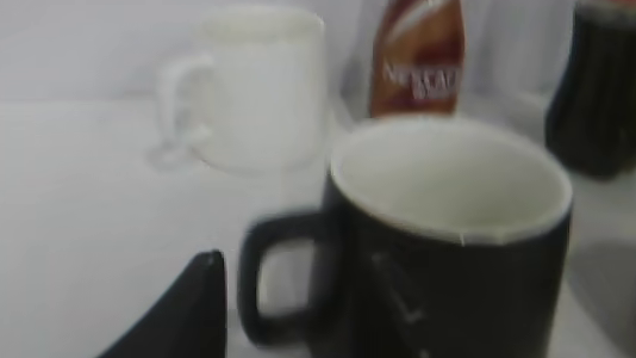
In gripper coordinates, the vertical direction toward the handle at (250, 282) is down.
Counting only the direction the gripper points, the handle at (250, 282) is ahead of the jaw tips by 7 cm.
